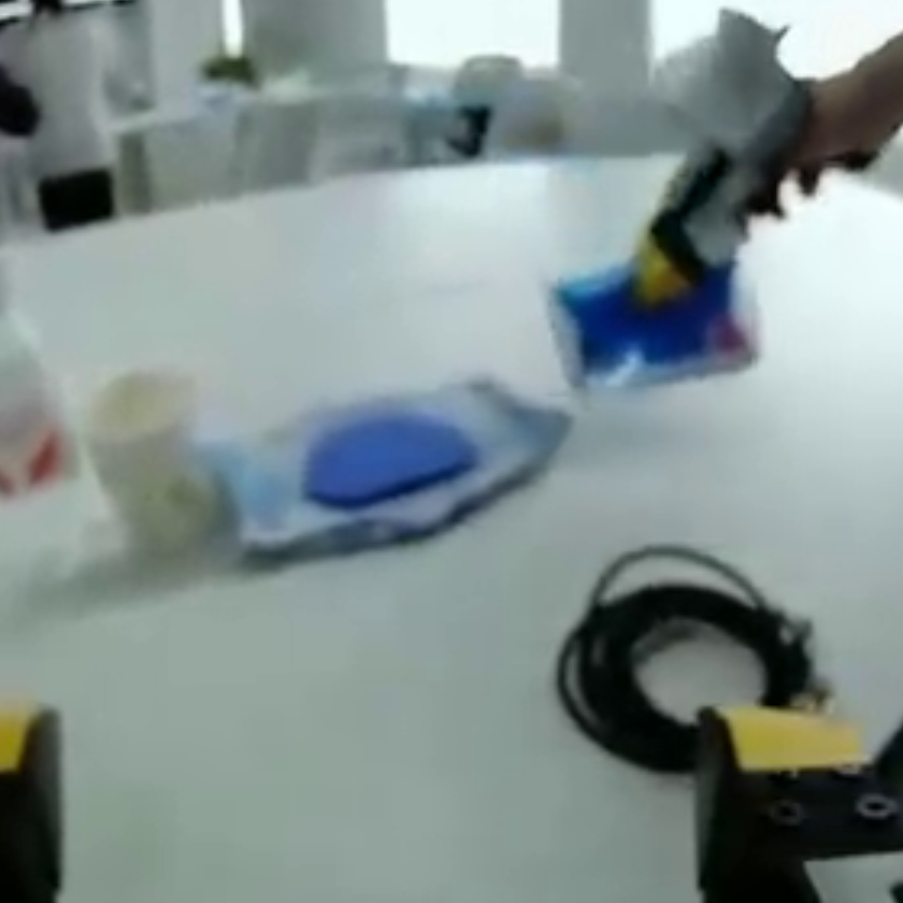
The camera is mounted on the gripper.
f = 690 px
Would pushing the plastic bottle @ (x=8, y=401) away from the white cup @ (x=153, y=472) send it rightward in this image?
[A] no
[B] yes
[A]
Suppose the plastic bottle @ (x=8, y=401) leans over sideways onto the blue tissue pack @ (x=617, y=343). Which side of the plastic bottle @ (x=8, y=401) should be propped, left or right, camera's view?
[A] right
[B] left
[A]
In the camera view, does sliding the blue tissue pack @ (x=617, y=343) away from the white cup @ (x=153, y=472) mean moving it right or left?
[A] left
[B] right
[B]
